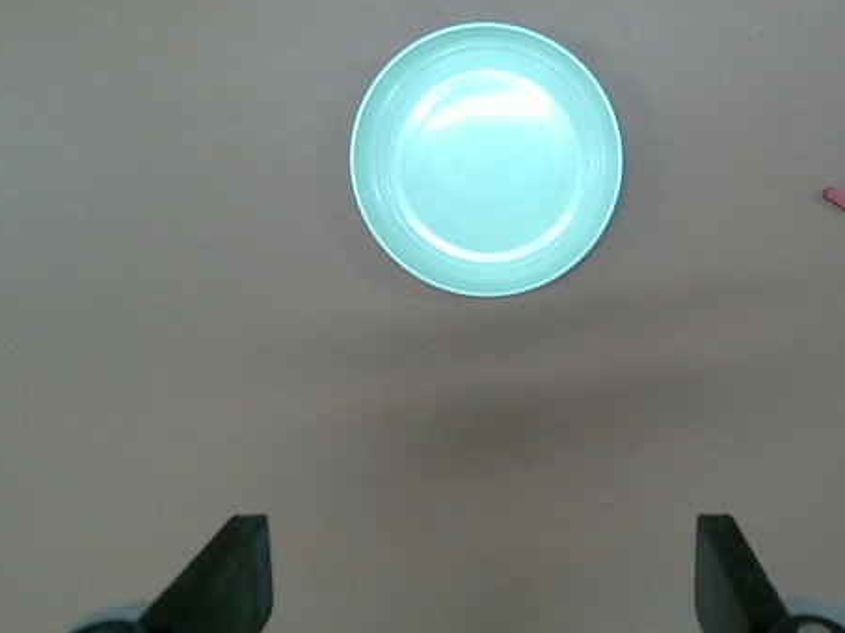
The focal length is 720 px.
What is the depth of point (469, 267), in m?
0.546
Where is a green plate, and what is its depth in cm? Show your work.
Pixel: (484, 162)
Endpoints: (350, 160), (624, 160)
Span in the image = 624 - 350 = 274 px
Physical span ~ 19.9 cm
Distance = focal length * physical span / span in the image = 720 * 19.9 / 274 = 52.3 cm
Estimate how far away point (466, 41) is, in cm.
52.1
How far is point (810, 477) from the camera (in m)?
0.585
